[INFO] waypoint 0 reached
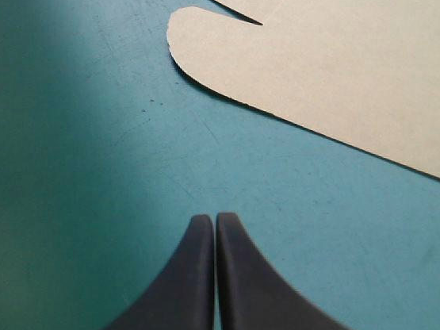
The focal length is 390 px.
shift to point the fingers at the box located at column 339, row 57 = Right by 115 mm; up by 17 mm.
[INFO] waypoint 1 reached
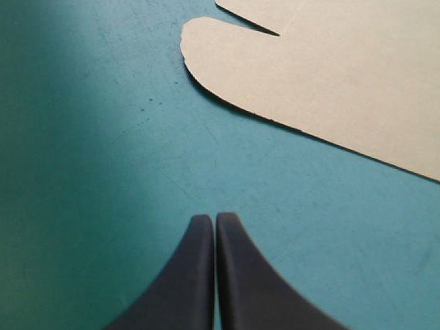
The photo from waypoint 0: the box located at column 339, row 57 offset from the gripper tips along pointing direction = 247 mm.
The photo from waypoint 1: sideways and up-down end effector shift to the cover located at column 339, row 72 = Right by 112 mm; up by 6 mm.
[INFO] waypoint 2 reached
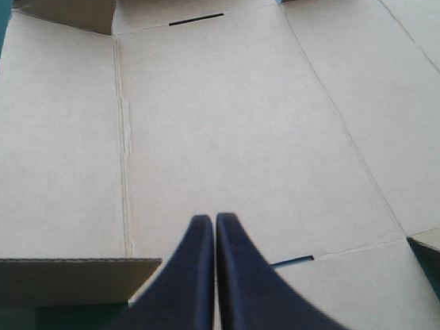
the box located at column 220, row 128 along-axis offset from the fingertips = 196 mm.
